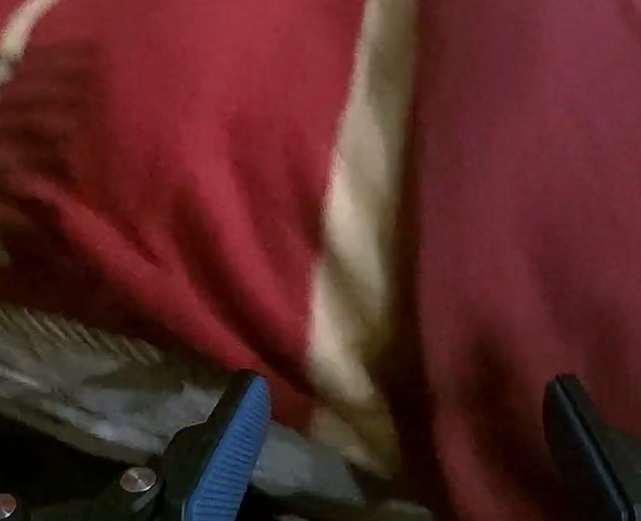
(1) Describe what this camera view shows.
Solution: The view is a close-up of red and maroon cloth with a cream strip running down between the two areas. A shiny grey material lies at the lower left. Parts of a dark gripper, one with a ridged blue pad, reach in from the bottom of the frame.
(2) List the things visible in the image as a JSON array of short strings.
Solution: ["red fabric", "cream strip of fabric", "maroon fabric", "shiny grey material", "black gripper finger with blue ridged pad", "black gripper finger at right"]
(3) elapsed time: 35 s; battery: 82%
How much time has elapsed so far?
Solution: The elapsed time is 35 s.
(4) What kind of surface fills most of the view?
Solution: Most of the view is filled with soft, wrinkled fabric.
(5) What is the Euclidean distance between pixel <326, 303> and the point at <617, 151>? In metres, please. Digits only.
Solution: 0.102
